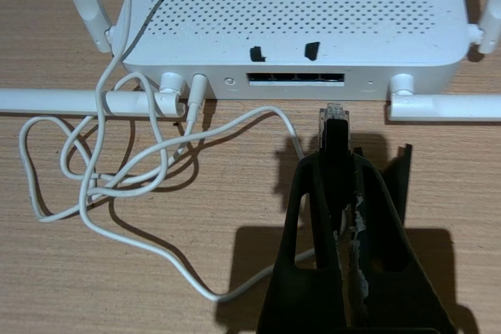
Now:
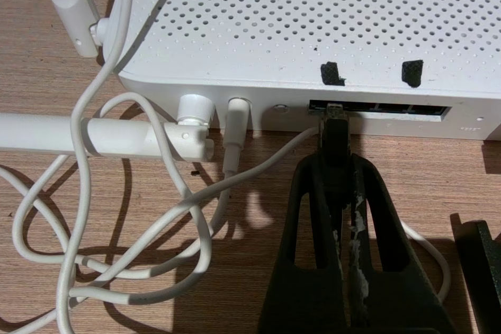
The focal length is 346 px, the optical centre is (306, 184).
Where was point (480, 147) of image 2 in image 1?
[381, 105]
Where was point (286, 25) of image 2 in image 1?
[230, 23]
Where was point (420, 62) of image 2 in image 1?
[317, 43]
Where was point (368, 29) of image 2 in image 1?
[285, 23]
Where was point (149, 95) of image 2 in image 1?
[146, 73]
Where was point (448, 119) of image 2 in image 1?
[347, 84]
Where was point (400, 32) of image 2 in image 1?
[307, 23]
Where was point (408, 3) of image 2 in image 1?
[315, 3]
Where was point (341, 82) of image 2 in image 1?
[263, 59]
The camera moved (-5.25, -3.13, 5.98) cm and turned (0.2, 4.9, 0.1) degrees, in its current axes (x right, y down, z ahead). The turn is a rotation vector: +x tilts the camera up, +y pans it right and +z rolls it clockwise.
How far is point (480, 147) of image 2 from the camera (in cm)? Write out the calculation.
Same point in image 1: (381, 105)
Lens distortion: small
With the camera's turn undone = (381, 105) rotated by (-0.2, -4.9, -0.1) degrees = (350, 107)
Shift in x = 350 - 480 = -130 px
Pixels from centre = 350 - 306 = 44 px
Depth = (focal length * move right - pixels from centre * move ahead) / shift = (346 * (-5.25) - 44 * 5.98) / (-130) = (-1816.5 - 263.12) / (-130) = -2079.62 / (-130) = 16.0 cm
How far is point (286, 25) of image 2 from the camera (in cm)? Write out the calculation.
Same point in image 1: (230, 23)
Lens distortion: small
With the camera's turn undone = (230, 23) rotated by (-0.2, -4.9, -0.1) degrees = (198, 21)
Shift in x = 198 - 286 = -88 px
Pixels from centre = 198 - 306 = -108 px
Depth = (focal length * move right - pixels from centre * move ahead) / shift = (346 * (-5.25) - (-108) * 5.98) / (-88) = (-1816.5 - (-645.84)) / (-88) = -1170.66 / (-88) = 13.3 cm
